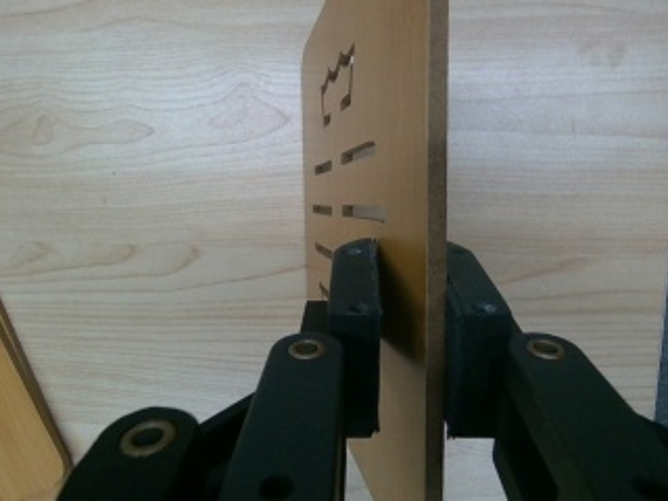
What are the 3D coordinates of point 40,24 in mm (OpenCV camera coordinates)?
(-141, -109, 227)

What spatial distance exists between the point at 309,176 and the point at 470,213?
0.240ft

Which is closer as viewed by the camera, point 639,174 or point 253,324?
point 639,174

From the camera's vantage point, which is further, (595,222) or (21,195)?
(21,195)

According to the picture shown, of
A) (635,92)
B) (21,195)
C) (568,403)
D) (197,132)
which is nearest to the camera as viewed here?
(568,403)

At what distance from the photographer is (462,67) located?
19.3 centimetres

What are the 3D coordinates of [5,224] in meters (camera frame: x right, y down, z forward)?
(-0.169, -0.013, 0.244)

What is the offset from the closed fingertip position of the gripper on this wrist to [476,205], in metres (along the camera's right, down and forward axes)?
(0.048, -0.026, 0.087)

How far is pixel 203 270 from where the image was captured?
0.743ft

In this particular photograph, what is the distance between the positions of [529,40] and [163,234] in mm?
189

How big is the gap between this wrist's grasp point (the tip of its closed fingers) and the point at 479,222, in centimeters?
10.2

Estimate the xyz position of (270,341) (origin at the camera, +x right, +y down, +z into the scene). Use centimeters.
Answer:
(-3.1, 4.5, 22.5)

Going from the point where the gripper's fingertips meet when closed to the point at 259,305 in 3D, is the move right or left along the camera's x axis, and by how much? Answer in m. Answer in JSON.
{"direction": "left", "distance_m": 0.052}

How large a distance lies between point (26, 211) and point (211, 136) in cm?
10.8

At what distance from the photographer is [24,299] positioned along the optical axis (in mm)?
247

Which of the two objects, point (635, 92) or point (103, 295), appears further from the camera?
point (103, 295)

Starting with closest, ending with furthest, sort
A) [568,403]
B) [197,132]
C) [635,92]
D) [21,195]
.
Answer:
[568,403] < [635,92] < [197,132] < [21,195]

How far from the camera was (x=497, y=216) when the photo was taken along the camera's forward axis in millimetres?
198

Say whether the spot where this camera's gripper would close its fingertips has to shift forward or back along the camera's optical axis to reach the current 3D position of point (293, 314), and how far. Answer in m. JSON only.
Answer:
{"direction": "forward", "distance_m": 0.109}

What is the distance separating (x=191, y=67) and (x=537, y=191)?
0.551ft

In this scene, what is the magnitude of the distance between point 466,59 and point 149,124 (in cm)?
15.0

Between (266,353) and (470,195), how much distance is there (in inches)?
4.87

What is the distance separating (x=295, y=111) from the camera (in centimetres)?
20.9

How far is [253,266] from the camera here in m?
0.222

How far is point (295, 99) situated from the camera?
208mm

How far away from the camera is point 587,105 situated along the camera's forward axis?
7.29 inches

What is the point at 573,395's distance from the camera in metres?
0.060
